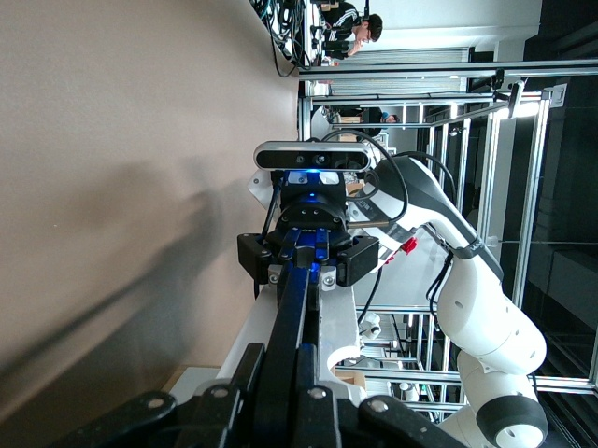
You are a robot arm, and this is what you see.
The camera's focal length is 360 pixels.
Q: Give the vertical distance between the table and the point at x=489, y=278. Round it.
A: 0.40 m
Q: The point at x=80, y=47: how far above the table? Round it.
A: 0.00 m
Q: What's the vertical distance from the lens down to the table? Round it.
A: 0.18 m
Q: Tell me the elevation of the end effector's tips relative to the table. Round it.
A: 0.16 m
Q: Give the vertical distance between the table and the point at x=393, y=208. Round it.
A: 0.25 m
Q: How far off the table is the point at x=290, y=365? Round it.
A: 0.16 m
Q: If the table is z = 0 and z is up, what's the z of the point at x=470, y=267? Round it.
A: 0.37 m
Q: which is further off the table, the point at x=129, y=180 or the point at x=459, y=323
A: The point at x=459, y=323
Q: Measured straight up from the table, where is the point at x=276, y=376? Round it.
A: 0.16 m
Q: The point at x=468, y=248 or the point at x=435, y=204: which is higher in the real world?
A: The point at x=468, y=248
